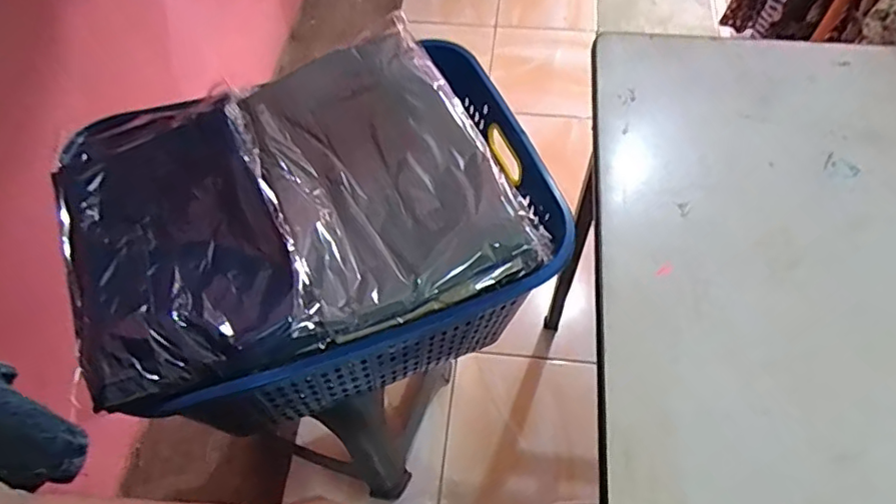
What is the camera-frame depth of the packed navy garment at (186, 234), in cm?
64.3
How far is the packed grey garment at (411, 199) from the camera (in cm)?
67.3
